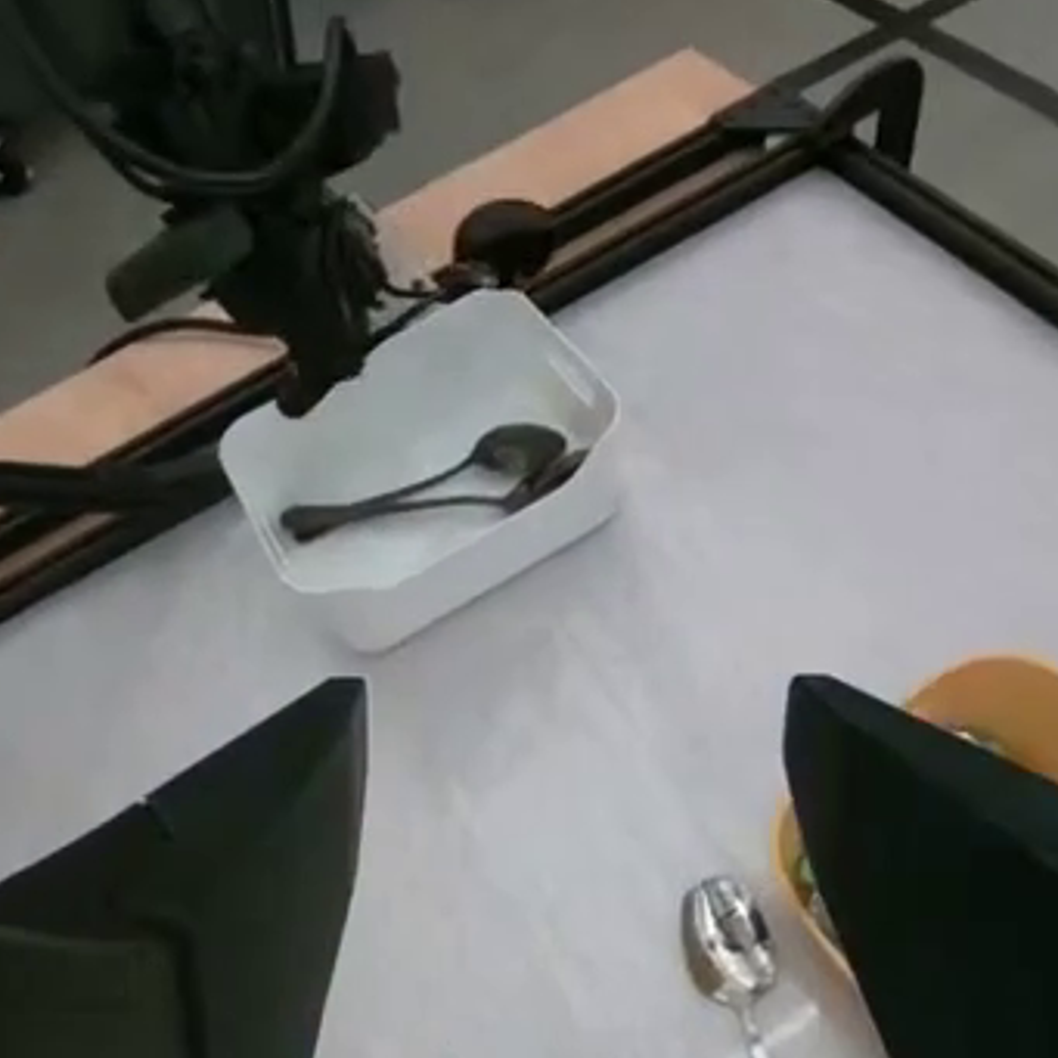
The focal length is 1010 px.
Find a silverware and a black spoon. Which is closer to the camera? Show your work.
Silverware: pixel (724, 926), depth: about 42.6 cm
Black spoon: pixel (516, 448), depth: about 60.3 cm
Comparison: 42.6 < 60.3
Answer: silverware
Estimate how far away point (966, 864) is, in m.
0.073
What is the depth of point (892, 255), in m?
0.637
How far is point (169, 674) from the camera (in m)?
0.575
